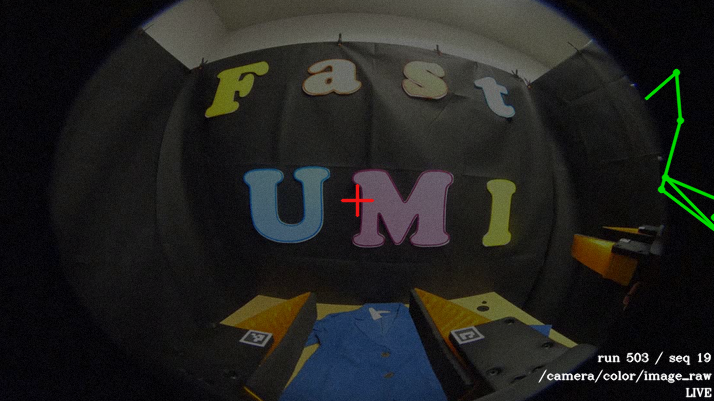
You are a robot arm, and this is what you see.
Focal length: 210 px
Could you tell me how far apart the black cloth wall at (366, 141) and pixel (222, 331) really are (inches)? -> 29.3
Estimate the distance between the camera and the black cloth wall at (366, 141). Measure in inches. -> 28.7
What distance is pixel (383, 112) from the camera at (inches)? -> 28.3
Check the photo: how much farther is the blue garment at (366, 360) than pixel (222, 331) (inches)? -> 12.3
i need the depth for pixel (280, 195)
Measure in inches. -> 29.3
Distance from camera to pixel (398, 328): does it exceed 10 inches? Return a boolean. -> True
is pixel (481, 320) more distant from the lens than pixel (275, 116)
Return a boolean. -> False
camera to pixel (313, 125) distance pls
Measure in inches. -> 29.0
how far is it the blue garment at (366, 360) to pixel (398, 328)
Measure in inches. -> 8.1
